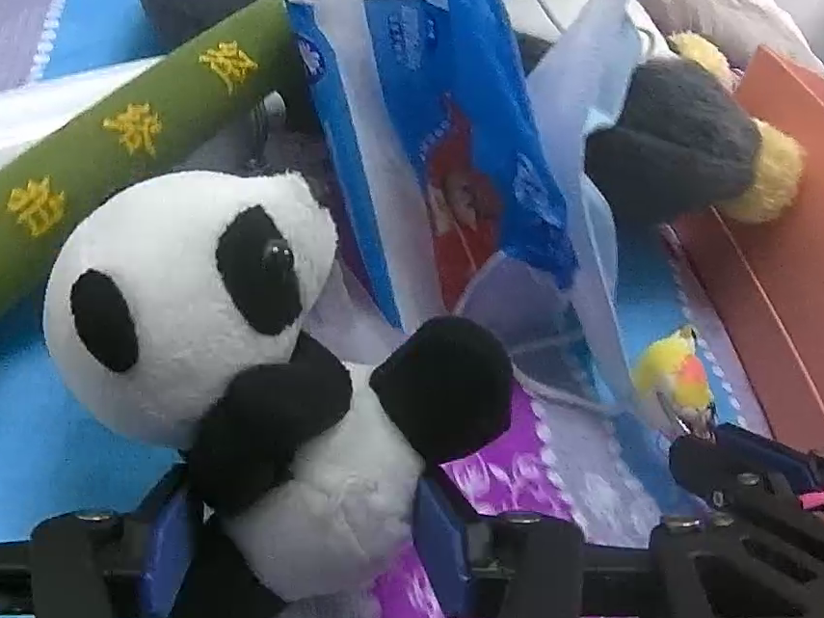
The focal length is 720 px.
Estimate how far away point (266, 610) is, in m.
0.153
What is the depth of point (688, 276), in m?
0.341
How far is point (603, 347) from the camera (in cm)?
24.5
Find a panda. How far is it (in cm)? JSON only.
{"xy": [184, 289], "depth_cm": 12.0}
